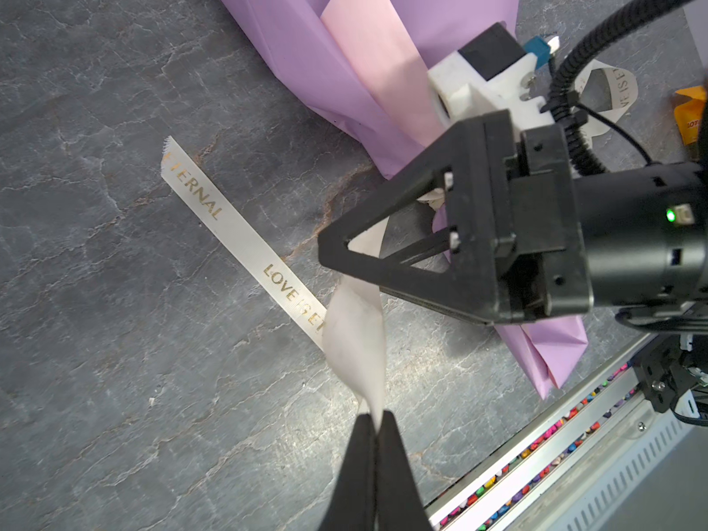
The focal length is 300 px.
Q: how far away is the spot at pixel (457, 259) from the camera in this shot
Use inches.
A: 3.9 in
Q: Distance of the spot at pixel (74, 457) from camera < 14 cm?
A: no
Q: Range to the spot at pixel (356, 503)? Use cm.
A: 6.2 cm
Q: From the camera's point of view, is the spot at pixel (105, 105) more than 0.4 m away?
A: no
